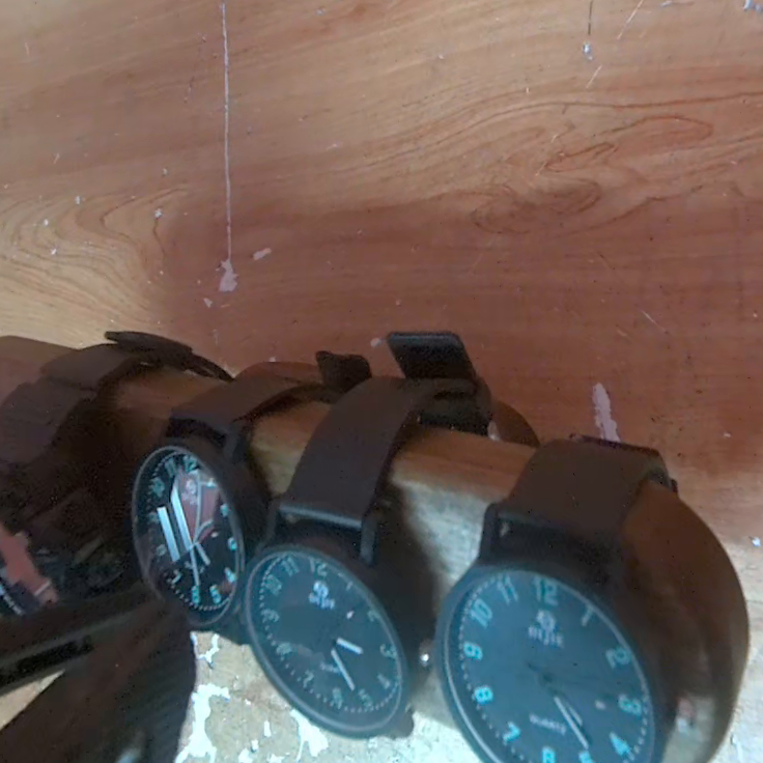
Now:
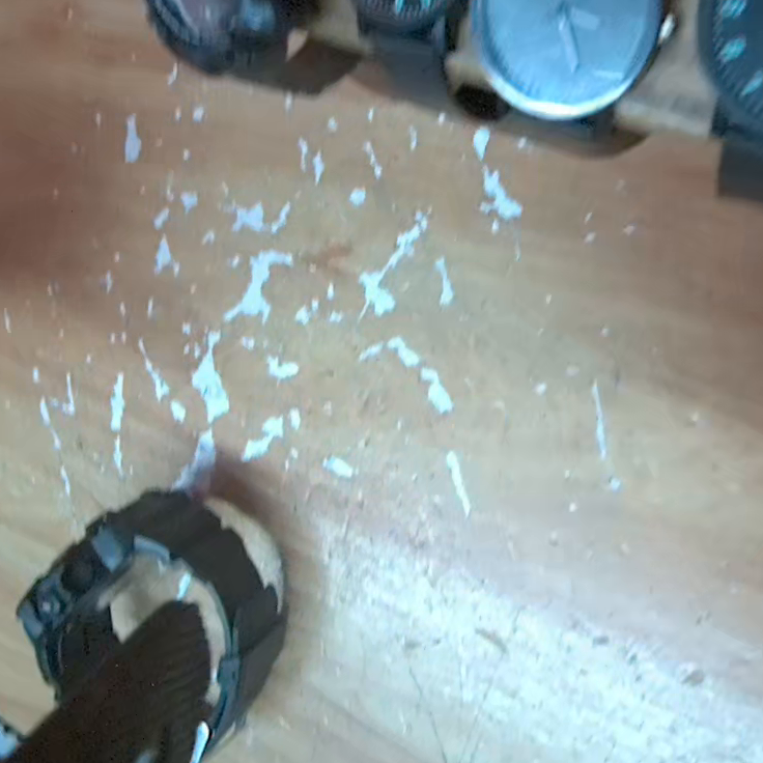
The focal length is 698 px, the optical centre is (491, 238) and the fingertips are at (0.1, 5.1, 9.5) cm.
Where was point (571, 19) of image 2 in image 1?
[336, 641]
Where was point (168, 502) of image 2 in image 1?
out of view
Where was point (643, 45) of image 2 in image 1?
[401, 675]
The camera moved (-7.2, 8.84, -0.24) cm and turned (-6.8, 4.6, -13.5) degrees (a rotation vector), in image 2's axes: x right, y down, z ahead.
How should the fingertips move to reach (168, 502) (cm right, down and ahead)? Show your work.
Same point in image 1: out of view, so can't triangulate
Depth by eye ≈ 24.6 cm
Right of the camera ≈ -11.4 cm
Down from the camera ≈ 8.7 cm
Offset = (right, down, depth) - fingertips = (-11.4, 8.7, 24.6) - (0.1, 5.1, 9.5) = (-11.5, 3.6, 15.1) cm
Between the fingers? no
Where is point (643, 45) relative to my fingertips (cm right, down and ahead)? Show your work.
Same point in image 1: (401, 675)
Lens distortion: small
With the camera's turn undone = (401, 675) rotated by (6.8, -4.6, 13.5) degrees = (265, 537)
Shift in y = 537 - 45 = 492 px
Pixels from centre = 537 - 238 = 299 px
Depth = (focal length · move down - pixels from centre · move ahead) / shift = (698 · 8.84 - 299 · (-0.24)) / 492 = (6170.32 - (-71.76)) / 492 = 6242.08 / 492 = 12.7 cm
Right of the camera ≈ 2.8 cm
Down from the camera ≈ -3.3 cm
Offset = (right, down, depth) - fingertips = (2.8, -3.3, 12.7) - (0.1, 5.1, 9.5) = (2.7, -8.4, 3.2) cm
Between the fingers? no
